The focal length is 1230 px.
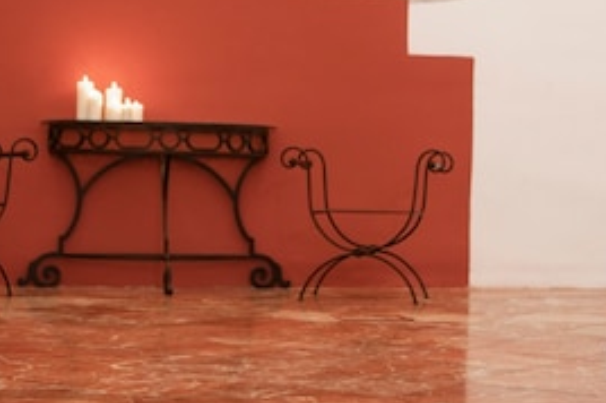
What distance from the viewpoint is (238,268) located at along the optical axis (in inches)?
235

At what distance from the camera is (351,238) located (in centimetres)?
606

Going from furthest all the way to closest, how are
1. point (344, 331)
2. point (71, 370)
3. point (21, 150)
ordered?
point (21, 150) > point (344, 331) > point (71, 370)

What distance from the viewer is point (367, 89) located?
6.11 metres

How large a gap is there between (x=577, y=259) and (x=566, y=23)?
1.20 m

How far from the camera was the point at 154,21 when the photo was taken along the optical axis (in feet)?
19.4

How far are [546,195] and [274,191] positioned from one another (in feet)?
4.59

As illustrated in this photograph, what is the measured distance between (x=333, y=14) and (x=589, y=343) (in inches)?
92.6

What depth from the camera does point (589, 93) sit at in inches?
249

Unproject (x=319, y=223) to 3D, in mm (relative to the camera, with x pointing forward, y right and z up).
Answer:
(6048, 83, -102)

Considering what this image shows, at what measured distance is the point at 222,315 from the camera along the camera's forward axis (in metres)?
4.85

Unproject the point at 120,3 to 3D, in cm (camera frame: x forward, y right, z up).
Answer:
(588, -87, 95)

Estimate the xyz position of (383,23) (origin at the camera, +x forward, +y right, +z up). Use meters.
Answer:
(6.11, 0.40, 0.89)

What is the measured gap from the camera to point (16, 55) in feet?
19.0

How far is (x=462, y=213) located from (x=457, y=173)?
0.67ft

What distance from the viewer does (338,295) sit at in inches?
226

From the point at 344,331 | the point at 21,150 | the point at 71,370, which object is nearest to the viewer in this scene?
the point at 71,370

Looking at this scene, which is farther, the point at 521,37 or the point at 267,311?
the point at 521,37

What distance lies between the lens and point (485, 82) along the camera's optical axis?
6.21 metres

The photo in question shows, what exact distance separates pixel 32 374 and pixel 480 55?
3.44 meters

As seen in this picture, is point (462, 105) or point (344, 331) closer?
point (344, 331)

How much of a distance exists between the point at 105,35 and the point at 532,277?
2.45 m
